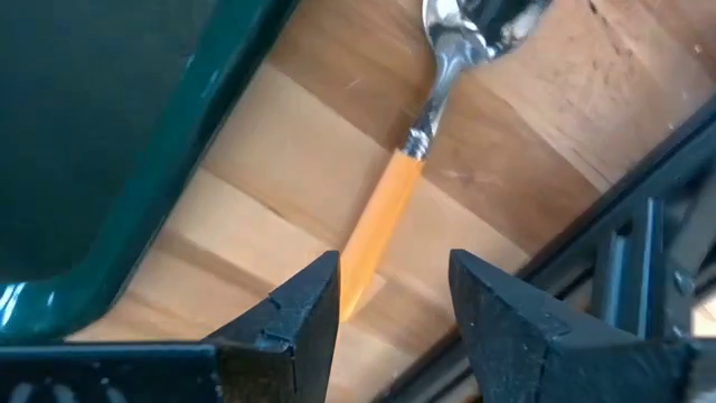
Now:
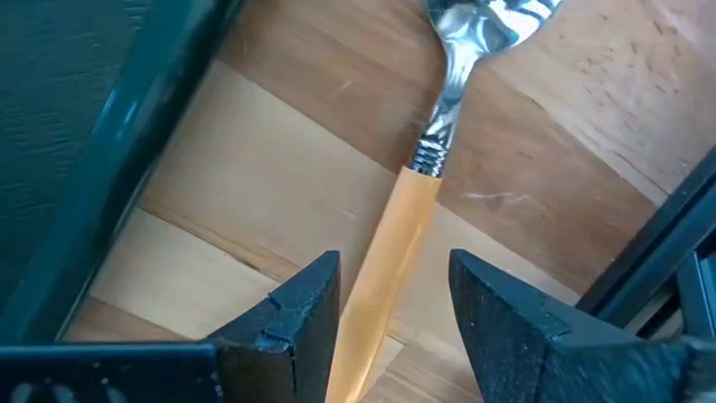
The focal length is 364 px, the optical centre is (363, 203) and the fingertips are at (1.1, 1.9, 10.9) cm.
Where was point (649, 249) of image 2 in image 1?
[587, 226]
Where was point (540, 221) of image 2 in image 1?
[504, 197]
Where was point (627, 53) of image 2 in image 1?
[587, 68]
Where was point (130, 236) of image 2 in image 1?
[194, 189]
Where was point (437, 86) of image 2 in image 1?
[428, 87]
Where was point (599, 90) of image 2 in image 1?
[561, 97]
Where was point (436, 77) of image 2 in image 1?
[427, 80]
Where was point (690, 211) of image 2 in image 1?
[624, 199]
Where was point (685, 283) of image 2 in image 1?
[603, 255]
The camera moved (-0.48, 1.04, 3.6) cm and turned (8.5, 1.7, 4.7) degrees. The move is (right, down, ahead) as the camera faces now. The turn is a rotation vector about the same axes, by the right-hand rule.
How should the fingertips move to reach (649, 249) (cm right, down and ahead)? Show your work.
In image 1: (587, 226)
Lens distortion: small
Without the rotation = (587, 226) rotated by (-8.5, -1.7, -4.7) degrees = (579, 262)
Disparity in x = 579 − 649 = -70 px
Pixels from centre = 579 − 363 = 216 px
Depth = (focal length × move right − pixels from centre × move ahead) / disparity = (364 × (-0.48) − 216 × 3.6) / (-70) = (-174.72 − 777.6) / (-70) = -952.32 / (-70) = 13.6 cm
Right of the camera = (x − centre x) × depth / focal length = (649 − 363) × 13.6 / 364 = 10.7 cm
Down from the camera = (y − centre y) × depth / focal length = (249 − 203) × 13.6 / 364 = 1.7 cm
Offset = (right, down, depth) − fingertips = (10.7, 1.7, 13.6) − (1.1, 1.9, 10.9) = (9.6, -0.2, 2.7) cm
Between the fingers? no
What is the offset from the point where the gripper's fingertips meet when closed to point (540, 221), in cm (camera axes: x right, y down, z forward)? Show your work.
In image 1: (504, 197)
Lens distortion: small
Without the rotation = (504, 197) rotated by (-8.5, -1.7, -4.7) degrees = (494, 240)
Disparity in x = 494 − 540 = -46 px
Pixels from centre = 494 − 363 = 131 px
Depth = (focal length × move right − pixels from centre × move ahead) / disparity = (364 × (-0.48) − 131 × 3.6) / (-46) = (-174.72 − 471.6) / (-46) = -646.32 / (-46) = 14.1 cm
Right of the camera = (x − centre x) × depth / focal length = (540 − 363) × 14.1 / 364 = 6.9 cm
Down from the camera = (y − centre y) × depth / focal length = (221 − 203) × 14.1 / 364 = 0.7 cm
Offset = (right, down, depth) − fingertips = (6.9, 0.7, 14.1) − (1.1, 1.9, 10.9) = (5.8, -1.2, 3.2) cm
Between the fingers? no
